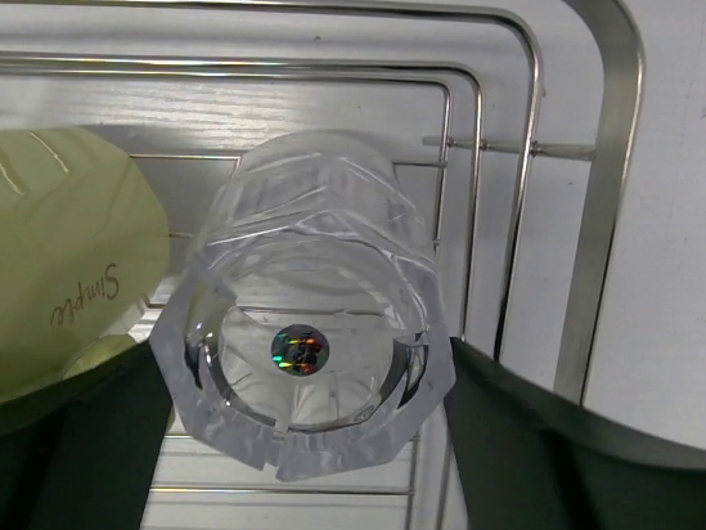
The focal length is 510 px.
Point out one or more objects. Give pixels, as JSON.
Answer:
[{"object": "clear glass tumbler", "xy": [306, 295]}, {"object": "rack wires", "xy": [602, 165]}]

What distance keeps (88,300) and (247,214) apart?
5.2 cm

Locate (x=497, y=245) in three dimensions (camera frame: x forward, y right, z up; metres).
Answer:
(0.223, 0.063, 0.009)

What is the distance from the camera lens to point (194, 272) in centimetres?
10.6

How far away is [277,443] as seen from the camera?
110 mm

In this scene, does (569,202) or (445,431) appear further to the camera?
(445,431)

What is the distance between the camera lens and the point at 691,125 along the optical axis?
0.212m

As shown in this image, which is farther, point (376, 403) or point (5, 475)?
point (376, 403)

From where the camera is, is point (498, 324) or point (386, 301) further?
point (498, 324)

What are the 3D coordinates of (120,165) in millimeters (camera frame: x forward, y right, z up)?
(168, -79, 34)

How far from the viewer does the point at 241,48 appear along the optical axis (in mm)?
196

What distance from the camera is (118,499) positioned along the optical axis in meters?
0.105

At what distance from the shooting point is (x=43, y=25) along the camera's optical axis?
0.624ft

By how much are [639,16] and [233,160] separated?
16.7cm

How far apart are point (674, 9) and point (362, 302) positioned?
183 millimetres

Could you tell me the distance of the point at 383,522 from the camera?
262mm

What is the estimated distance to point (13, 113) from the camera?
19.8 cm

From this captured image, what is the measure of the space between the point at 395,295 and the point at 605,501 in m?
0.057
